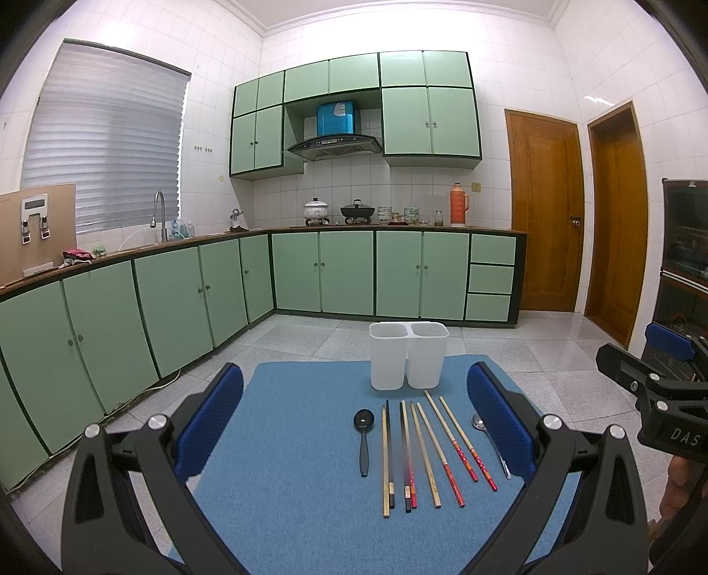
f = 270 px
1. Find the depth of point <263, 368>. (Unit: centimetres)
59.8 cm.
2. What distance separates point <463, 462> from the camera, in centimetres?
31.8 cm.
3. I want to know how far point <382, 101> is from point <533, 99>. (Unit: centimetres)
161.5 cm.
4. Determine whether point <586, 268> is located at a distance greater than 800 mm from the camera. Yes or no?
Yes.
